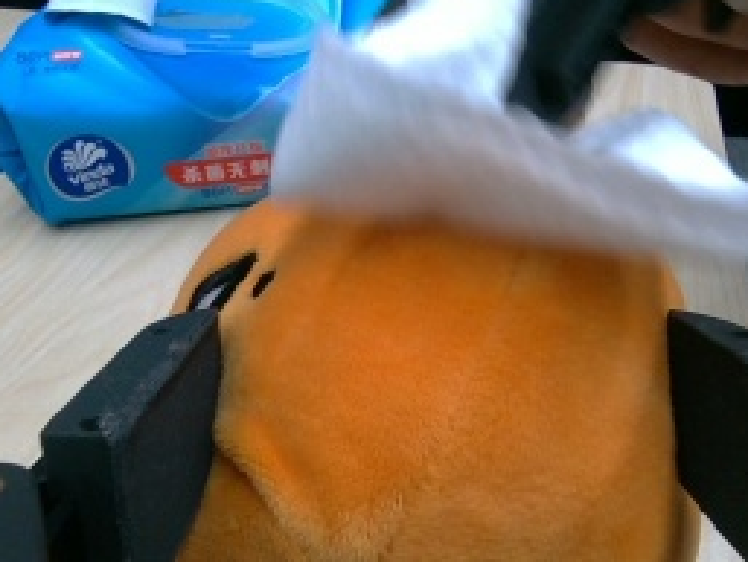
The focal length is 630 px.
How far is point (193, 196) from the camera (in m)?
0.280
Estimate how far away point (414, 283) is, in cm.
8.2
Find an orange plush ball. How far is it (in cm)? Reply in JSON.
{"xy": [446, 513], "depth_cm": 7.3}
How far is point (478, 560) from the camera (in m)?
0.073
